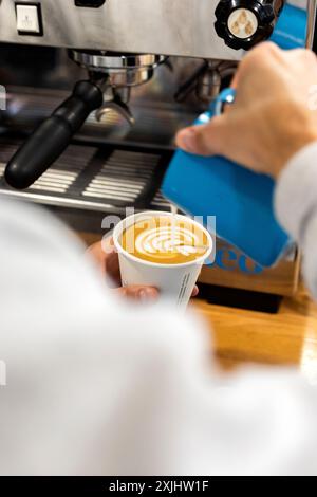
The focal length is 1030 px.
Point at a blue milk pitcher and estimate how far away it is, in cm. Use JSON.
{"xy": [228, 197], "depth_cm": 74.8}
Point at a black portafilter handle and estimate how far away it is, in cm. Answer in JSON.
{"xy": [53, 135], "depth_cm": 97.9}
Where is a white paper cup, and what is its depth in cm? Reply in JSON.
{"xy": [156, 272], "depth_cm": 84.6}
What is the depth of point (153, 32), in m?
1.024
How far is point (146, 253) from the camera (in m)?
0.860
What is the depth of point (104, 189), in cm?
115.1
